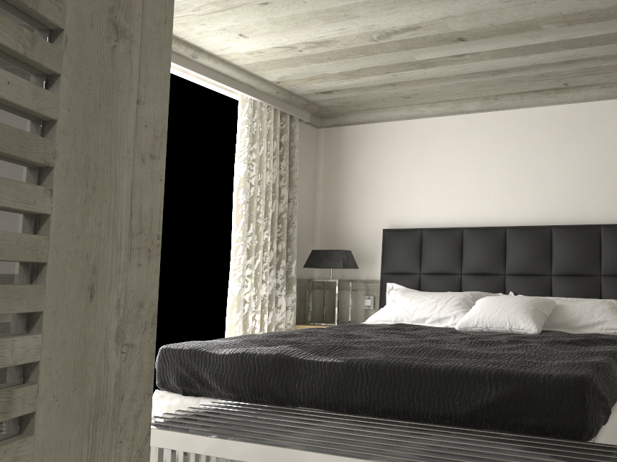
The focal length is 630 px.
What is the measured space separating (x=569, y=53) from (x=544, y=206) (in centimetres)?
143

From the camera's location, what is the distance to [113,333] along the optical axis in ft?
3.57

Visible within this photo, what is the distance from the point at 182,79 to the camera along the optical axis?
5.13 metres

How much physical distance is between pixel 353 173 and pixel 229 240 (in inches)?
57.8

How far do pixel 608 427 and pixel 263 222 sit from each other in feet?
11.7

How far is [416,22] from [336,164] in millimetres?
2564

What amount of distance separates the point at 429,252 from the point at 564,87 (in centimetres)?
185

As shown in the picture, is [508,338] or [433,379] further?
[508,338]

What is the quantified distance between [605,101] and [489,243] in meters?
1.56

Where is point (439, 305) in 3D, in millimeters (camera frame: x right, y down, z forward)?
(1046, 601, 4969)

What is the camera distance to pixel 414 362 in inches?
107

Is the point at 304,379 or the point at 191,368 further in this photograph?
the point at 191,368

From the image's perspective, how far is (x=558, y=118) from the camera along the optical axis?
517 centimetres

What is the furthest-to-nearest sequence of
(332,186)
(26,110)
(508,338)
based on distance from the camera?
(332,186) → (508,338) → (26,110)

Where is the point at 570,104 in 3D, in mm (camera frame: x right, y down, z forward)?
(2247, -1095, 5117)

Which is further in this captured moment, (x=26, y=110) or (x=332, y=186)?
(x=332, y=186)

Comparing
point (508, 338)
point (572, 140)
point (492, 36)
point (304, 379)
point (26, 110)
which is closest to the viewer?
point (26, 110)

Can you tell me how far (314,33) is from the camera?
4.25m

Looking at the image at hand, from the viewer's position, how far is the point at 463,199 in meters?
5.59

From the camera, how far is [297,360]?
9.82 ft

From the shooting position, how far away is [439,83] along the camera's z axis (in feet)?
16.8

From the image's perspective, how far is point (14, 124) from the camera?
34.9 inches

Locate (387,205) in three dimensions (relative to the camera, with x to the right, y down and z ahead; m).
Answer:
(0.76, -0.25, 6.03)
